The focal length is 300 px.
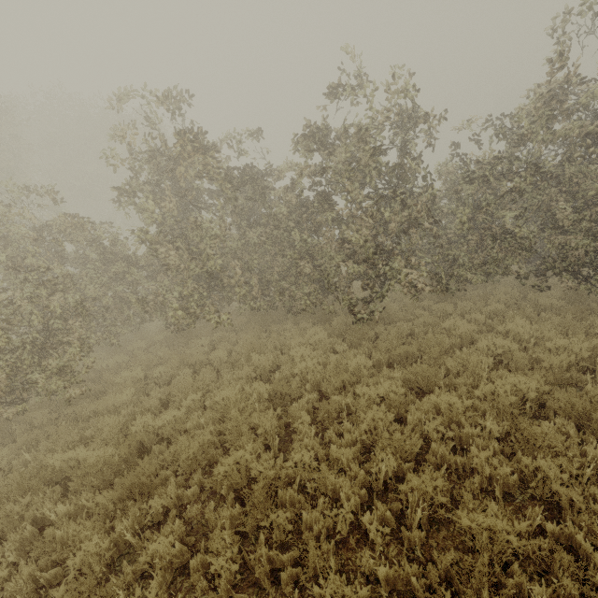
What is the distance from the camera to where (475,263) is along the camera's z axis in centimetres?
866

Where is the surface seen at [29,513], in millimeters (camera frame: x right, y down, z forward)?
(-4201, 3342, 4660)

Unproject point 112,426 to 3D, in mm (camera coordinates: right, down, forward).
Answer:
(-3655, 2501, 5863)

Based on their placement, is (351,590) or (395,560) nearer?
(351,590)

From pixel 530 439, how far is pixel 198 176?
8626mm

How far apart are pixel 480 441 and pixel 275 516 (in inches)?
131

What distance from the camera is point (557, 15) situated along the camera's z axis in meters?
6.70

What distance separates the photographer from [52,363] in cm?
673

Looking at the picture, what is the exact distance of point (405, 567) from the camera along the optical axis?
130 inches

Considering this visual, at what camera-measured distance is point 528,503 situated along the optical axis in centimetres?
390

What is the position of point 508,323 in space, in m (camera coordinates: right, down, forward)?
(5.11, 0.60, 7.28)

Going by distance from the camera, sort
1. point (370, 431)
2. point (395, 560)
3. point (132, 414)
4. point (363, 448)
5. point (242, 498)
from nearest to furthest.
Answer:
1. point (395, 560)
2. point (242, 498)
3. point (363, 448)
4. point (370, 431)
5. point (132, 414)

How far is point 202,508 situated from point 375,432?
2.99m

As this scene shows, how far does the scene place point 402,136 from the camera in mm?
8188

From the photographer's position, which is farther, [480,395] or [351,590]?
[480,395]

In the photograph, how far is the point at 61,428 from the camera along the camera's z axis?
20.2 feet

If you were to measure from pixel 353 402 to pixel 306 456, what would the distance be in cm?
168

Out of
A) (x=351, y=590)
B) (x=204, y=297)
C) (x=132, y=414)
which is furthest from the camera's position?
(x=204, y=297)

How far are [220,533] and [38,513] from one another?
3134 millimetres

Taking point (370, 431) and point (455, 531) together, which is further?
point (370, 431)

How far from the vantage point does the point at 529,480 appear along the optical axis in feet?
13.4

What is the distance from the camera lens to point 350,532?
3916 mm

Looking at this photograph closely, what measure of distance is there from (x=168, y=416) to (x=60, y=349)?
3.11m
